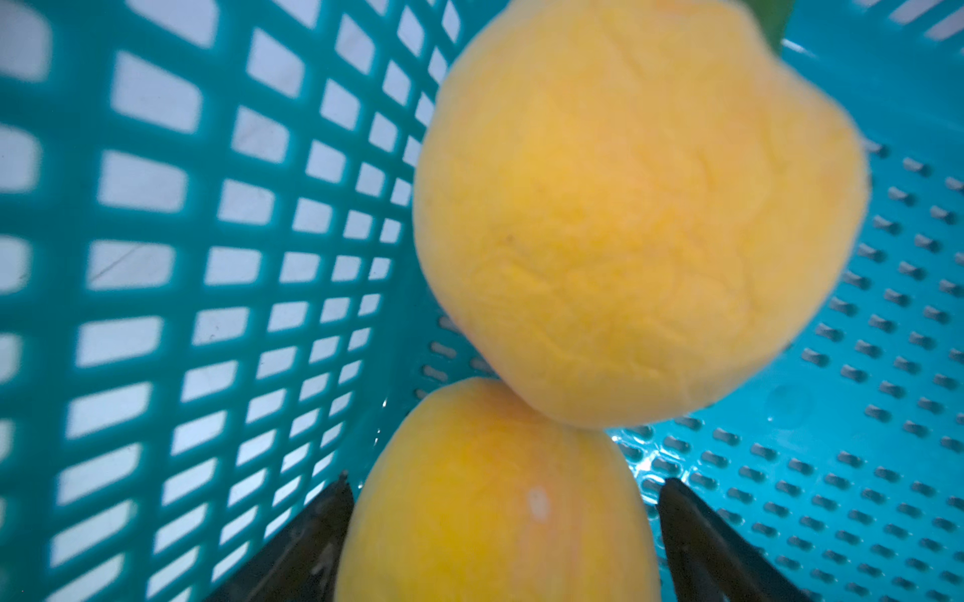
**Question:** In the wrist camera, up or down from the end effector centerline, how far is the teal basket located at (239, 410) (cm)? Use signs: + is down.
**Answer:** -3.6

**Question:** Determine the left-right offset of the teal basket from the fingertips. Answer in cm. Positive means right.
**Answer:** -5.5

